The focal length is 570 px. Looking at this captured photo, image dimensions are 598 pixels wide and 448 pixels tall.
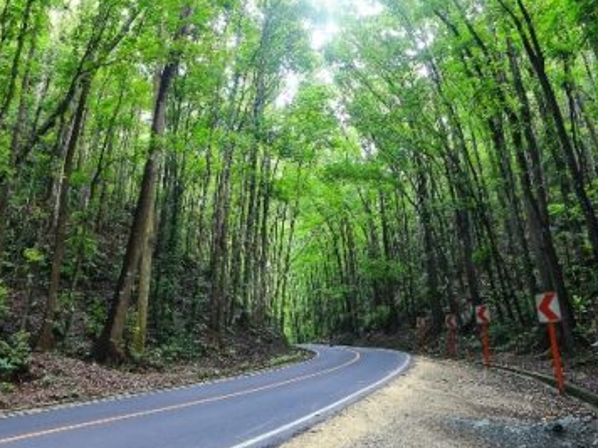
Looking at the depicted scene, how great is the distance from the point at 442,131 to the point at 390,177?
20.5 ft

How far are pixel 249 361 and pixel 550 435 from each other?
16.3 m

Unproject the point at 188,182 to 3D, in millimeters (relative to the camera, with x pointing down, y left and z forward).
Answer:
(-1965, 4978, 25848)

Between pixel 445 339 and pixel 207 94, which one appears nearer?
pixel 207 94

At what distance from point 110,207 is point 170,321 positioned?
8.93m

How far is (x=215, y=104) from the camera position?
74.3 feet

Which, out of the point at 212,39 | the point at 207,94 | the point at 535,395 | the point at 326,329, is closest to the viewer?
the point at 535,395

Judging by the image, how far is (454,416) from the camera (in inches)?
369

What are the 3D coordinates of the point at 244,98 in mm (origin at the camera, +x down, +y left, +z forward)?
(-5880, 2525, 26127)

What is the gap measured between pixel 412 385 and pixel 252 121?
14.7 meters

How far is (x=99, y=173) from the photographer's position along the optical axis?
1904cm

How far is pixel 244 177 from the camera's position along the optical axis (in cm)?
2803

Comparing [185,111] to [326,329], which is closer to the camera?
[185,111]

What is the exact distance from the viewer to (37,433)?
8.41 metres

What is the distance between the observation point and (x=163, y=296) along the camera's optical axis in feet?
74.6

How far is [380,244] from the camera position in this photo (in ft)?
148

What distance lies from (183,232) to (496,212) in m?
17.6

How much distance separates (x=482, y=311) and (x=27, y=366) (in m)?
13.0

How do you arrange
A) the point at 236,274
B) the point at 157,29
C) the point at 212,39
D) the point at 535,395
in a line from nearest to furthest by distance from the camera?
the point at 535,395 → the point at 157,29 → the point at 212,39 → the point at 236,274

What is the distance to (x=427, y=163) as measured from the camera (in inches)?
1067

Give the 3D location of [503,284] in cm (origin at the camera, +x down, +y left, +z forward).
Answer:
(236, -820, 2333)

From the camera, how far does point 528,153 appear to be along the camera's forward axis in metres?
16.9

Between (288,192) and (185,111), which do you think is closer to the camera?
(185,111)
